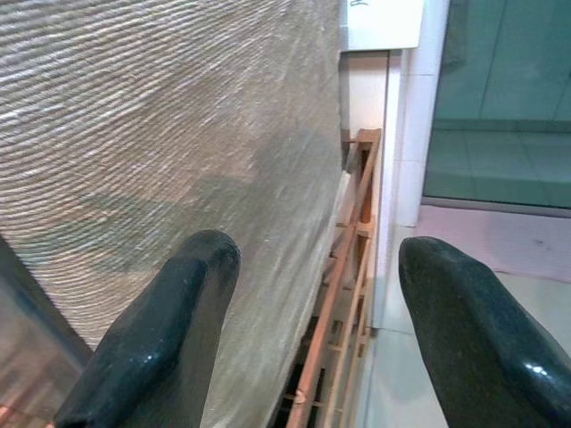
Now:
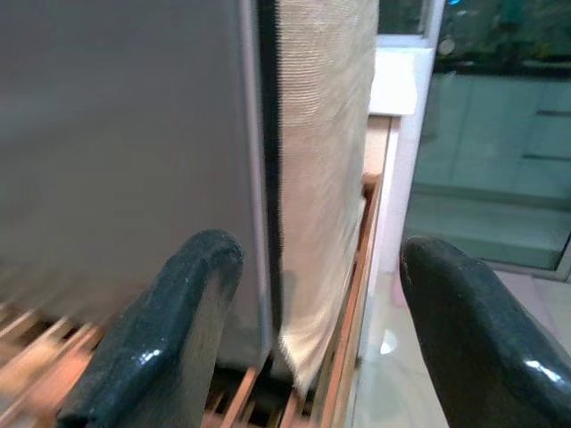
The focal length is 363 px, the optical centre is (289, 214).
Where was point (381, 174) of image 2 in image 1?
[381, 127]
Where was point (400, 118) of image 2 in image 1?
[400, 52]
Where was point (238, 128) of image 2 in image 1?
out of view
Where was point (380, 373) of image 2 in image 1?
[399, 340]
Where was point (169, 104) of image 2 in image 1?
out of view
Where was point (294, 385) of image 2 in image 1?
out of view
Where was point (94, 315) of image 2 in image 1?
out of view
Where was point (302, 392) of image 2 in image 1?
out of view
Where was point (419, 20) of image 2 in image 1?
out of view
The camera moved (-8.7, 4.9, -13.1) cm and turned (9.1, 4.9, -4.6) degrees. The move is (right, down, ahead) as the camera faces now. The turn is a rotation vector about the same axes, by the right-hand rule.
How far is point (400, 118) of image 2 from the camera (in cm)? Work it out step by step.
Same point in image 1: (400, 52)
Lens distortion: small
Corrected for the turn = (400, 52) rotated by (-9.1, -4.9, 4.6) degrees = (371, 127)
Shift in x = 371 - 400 = -29 px
Pixels from centre = 371 - 289 = 82 px
Depth = (focal length * move right - pixels from centre * move ahead) / shift = (363 * (-8.7) - 82 * (-13.1)) / (-29) = (-3158.1 - (-1074.2)) / (-29) = -2083.9 / (-29) = 71.9 cm
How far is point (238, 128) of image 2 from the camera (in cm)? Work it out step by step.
Same point in image 1: out of view, so can't triangulate
Depth: about 20.7 cm
